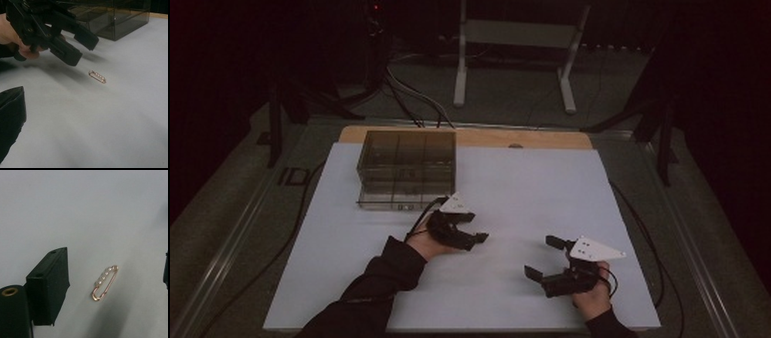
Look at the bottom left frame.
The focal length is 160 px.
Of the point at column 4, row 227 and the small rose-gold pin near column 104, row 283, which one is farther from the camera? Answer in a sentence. As for the small rose-gold pin near column 104, row 283 and the point at column 4, row 227, the farther away is the point at column 4, row 227.
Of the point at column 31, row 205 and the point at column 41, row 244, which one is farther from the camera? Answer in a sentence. As for the point at column 41, row 244 and the point at column 31, row 205, the farther away is the point at column 31, row 205.
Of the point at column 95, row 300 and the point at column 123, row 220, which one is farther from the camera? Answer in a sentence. As for the point at column 123, row 220 and the point at column 95, row 300, the farther away is the point at column 123, row 220.
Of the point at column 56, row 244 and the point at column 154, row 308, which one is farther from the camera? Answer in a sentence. As for the point at column 154, row 308 and the point at column 56, row 244, the farther away is the point at column 56, row 244.
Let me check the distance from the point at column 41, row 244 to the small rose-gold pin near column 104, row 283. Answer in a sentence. Measured point to point, the point at column 41, row 244 and the small rose-gold pin near column 104, row 283 are 70 mm apart.
